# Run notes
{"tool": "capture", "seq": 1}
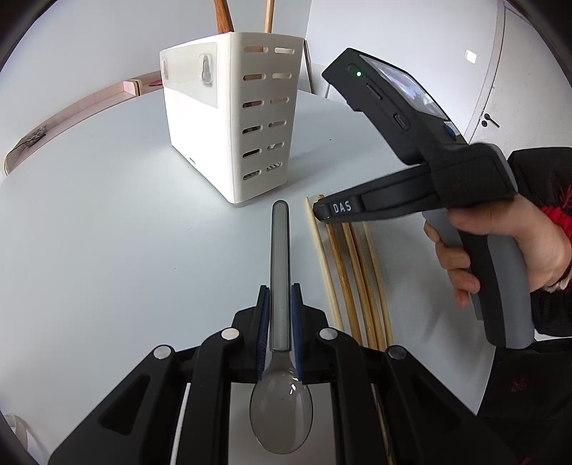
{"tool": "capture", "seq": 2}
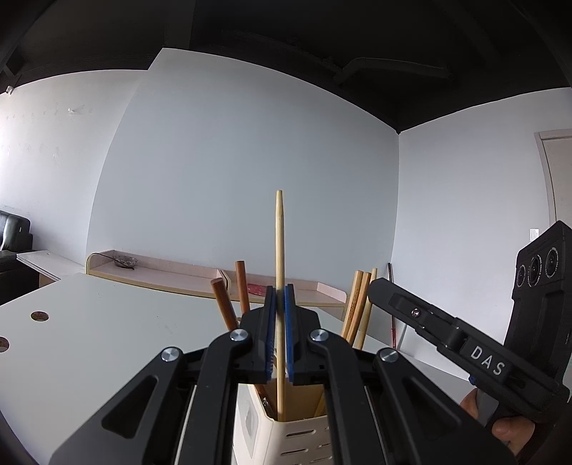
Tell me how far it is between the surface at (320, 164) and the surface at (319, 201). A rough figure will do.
33 cm
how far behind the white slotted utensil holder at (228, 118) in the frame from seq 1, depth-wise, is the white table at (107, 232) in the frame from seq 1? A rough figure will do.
5 cm
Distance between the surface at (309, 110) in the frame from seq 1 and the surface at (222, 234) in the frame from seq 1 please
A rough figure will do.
51 cm
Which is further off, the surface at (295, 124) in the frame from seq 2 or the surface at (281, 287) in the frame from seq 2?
the surface at (295, 124) in the frame from seq 2
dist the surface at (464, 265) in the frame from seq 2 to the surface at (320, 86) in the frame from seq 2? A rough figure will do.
209 cm
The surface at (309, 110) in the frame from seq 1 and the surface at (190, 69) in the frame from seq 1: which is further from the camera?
the surface at (309, 110) in the frame from seq 1
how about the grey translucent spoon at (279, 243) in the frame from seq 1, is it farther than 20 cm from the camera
no
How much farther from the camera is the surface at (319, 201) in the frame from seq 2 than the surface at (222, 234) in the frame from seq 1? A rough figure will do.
156 cm
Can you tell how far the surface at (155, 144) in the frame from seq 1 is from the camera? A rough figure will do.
34 cm
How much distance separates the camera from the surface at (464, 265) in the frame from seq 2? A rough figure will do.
132 cm
